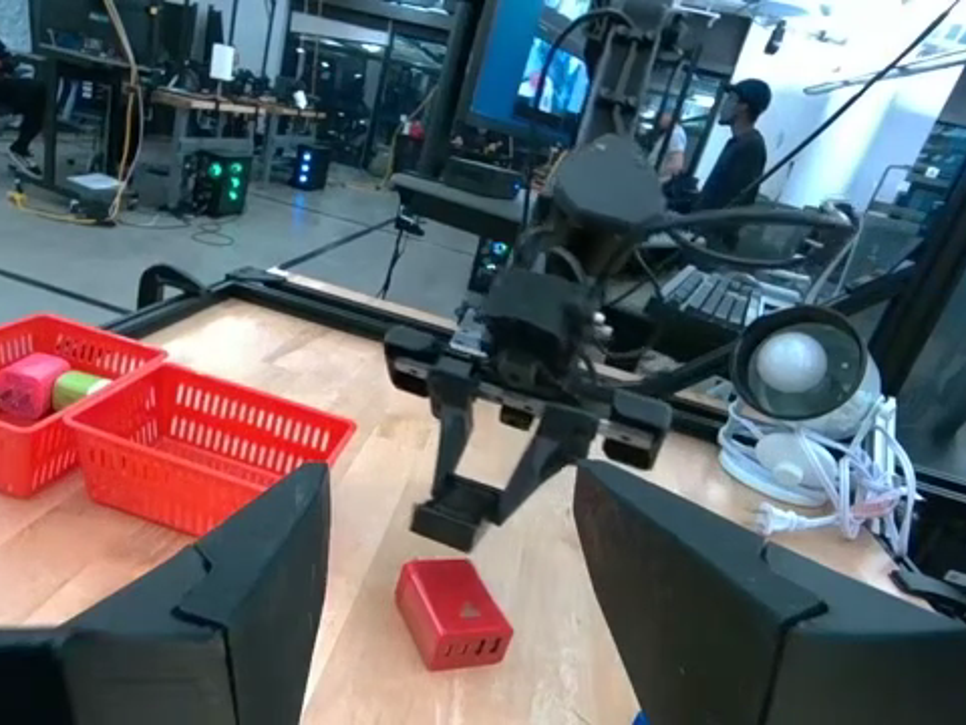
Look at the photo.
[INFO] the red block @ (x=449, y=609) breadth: 4.9 cm
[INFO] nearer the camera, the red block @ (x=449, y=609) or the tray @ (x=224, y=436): The red block
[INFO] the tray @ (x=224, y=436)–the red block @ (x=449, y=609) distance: 21.1 cm
